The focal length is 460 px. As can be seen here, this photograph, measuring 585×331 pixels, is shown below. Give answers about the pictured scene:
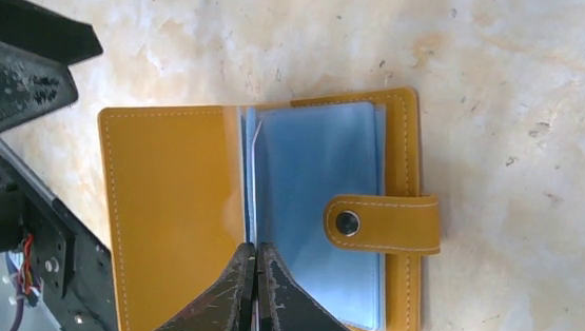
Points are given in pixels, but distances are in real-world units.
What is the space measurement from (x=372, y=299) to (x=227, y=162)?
0.086 m

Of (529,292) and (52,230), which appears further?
(52,230)

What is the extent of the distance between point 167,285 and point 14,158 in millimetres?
349

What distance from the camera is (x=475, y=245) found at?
16.9 centimetres

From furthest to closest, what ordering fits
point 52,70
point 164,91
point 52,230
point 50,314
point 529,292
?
1. point 50,314
2. point 52,230
3. point 164,91
4. point 529,292
5. point 52,70

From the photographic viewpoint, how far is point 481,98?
16.2 cm

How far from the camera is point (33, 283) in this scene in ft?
1.451

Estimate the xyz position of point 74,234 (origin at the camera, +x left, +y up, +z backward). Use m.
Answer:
(0.188, -0.059, -0.379)

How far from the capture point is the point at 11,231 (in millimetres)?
407

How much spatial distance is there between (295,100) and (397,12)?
2.33 inches

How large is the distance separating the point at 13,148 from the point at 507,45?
1.528 ft

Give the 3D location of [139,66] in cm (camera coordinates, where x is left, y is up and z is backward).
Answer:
(9.8, 6.3, -28.9)

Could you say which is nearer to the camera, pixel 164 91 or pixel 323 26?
pixel 323 26

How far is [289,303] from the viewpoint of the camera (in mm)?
92

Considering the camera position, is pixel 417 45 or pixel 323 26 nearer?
pixel 417 45

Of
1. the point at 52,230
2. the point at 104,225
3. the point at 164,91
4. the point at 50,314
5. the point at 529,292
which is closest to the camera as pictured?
the point at 529,292

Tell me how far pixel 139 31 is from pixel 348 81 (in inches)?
6.21

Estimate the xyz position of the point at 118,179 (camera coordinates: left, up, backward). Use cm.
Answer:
(7.2, -0.6, -18.3)

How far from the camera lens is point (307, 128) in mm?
194

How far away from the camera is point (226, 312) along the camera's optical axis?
86 mm

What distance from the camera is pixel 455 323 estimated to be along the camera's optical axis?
17.7 centimetres

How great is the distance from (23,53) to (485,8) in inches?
5.88

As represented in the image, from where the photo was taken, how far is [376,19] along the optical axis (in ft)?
0.603
